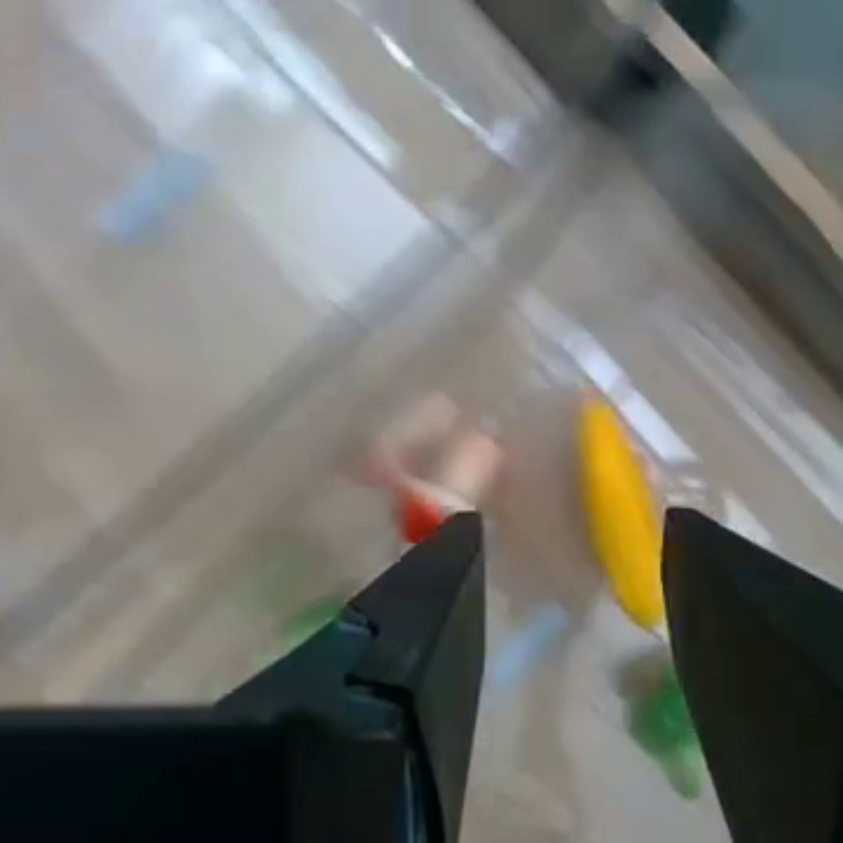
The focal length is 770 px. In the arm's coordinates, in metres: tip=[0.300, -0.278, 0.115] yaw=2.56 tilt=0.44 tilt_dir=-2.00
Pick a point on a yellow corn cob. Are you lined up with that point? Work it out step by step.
Yellow corn cob: pixel (617, 490)
Spot straight below the gripper: (558, 515)
Error right in the picture ≈ 0.016 m
Error up in the picture ≈ 0.007 m
Picture right, in the arm's axes = (cos(yaw), sin(yaw)) = (cos(2.56), sin(2.56)) = (-0.836, 0.549)
Picture up, in the arm's axes = (-sin(yaw), cos(yaw)) = (-0.549, -0.836)
Move = error right × picture right + error up × picture up = 0.016 × (-0.836, 0.549) + 0.007 × (-0.549, -0.836) = (-0.017, 0.003) m
New position = tip + move = (0.300, -0.278) + (-0.017, 0.003) = (0.283, -0.275) m
Distance to move = √((-0.017)² + 0.003²) = 0.017 m
Lined up (within 0.02 m)? 0.017 < 0.02, so yes
